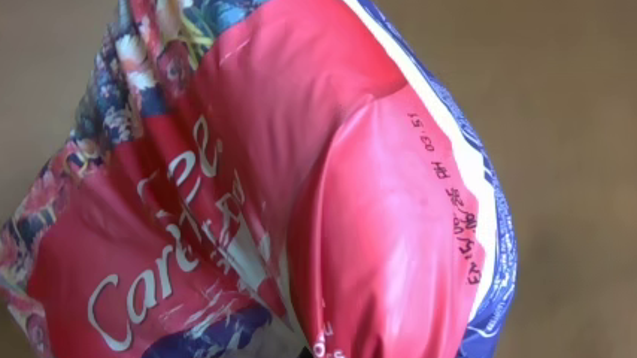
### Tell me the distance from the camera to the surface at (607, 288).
58.9 cm

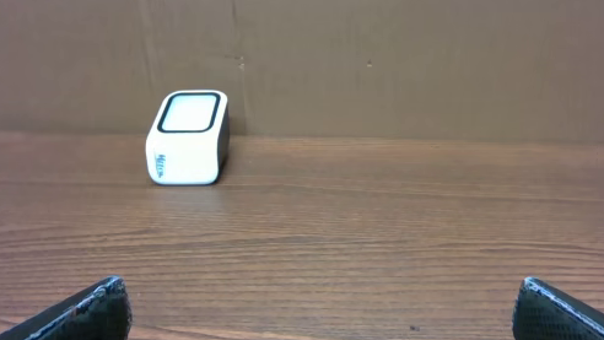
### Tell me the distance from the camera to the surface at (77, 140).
65.8 cm

